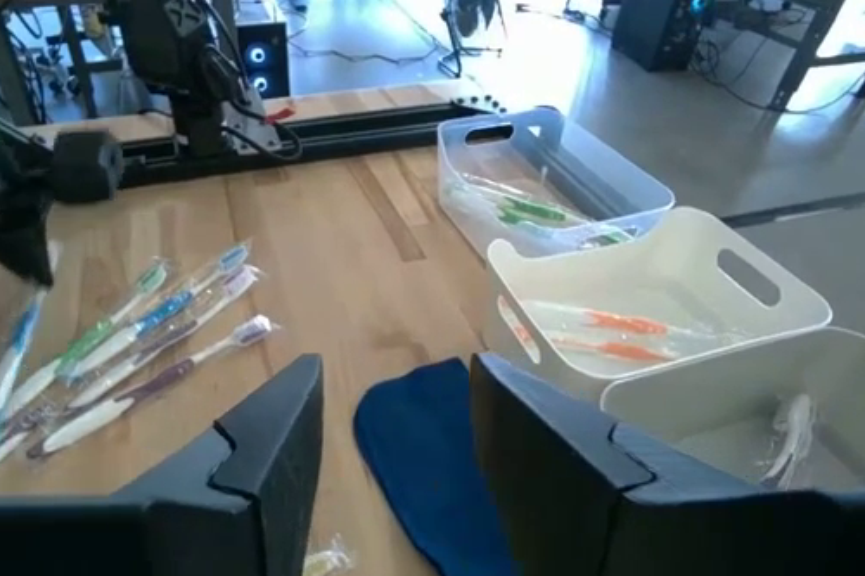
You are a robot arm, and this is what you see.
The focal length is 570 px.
> With 60 cm more along my pointing direction, would I still be short of the blue-accented toothbrush seen at (x=175, y=301)? Return JSON.
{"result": false}
> Is the blue-accented toothbrush seen at (x=175, y=301) left or right of the gripper, and by how much in cm? No need to be exact. Return JSON. Positive means right.
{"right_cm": -16}
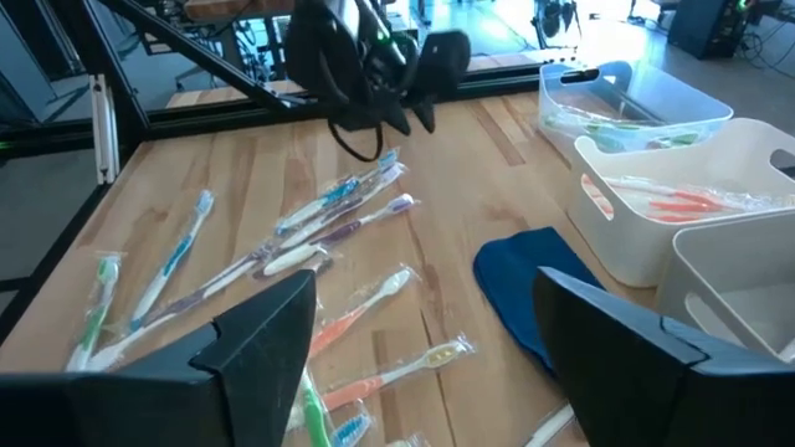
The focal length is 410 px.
> With 10 cm more along my pointing direction, would I still be short of the blue-accented toothbrush seen at (x=205, y=200)? Return JSON.
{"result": true}
> Is the blue-accented toothbrush seen at (x=205, y=200) left or right of the gripper, and by how much in cm? No need to be exact. Return JSON. Use signs: + is right.
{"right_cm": -24}
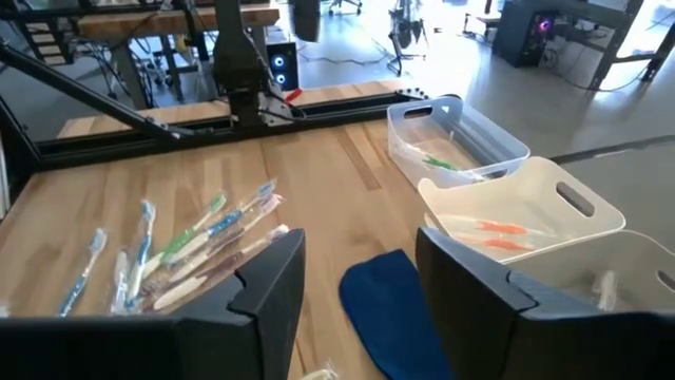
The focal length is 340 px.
> Is the toothbrush seen at (x=195, y=281) left or right of the gripper, and by how much in cm? No need to be exact. Return JSON. Positive means right.
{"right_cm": -17}
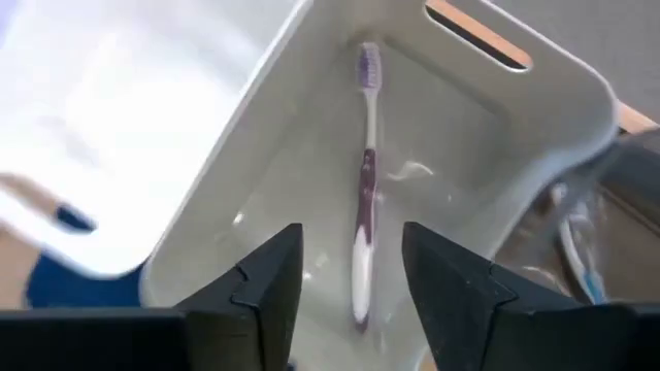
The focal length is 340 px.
> Is the white bin seen at (x=489, y=127) left or right of the gripper, and by how much in cm? No need to be exact. Return JSON. Use signs: + is right.
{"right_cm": 9}
